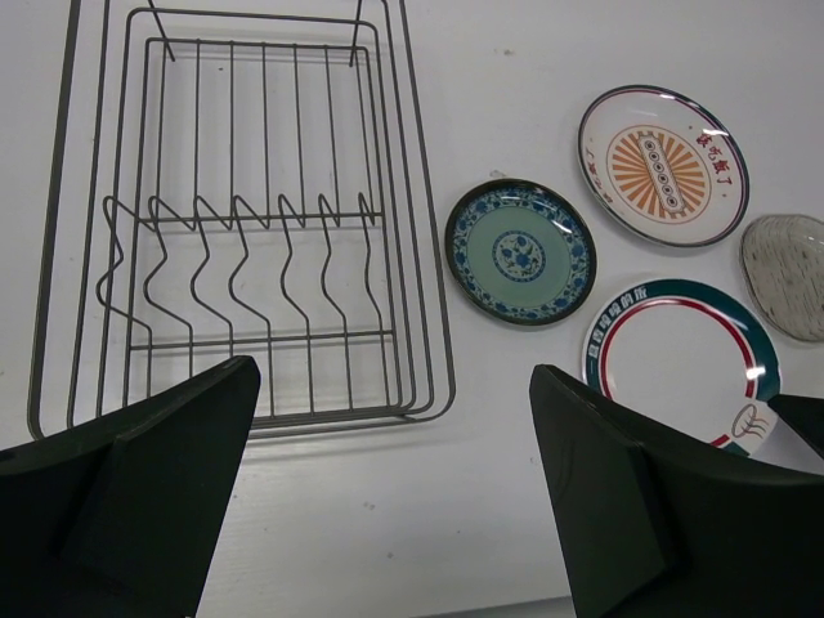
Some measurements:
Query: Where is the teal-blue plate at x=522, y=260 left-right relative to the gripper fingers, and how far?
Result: Right by 11.0 centimetres
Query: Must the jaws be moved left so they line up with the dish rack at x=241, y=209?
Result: Yes
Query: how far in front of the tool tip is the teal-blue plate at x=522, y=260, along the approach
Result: 26.9 centimetres
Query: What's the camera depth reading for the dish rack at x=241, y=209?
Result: 46.0 centimetres
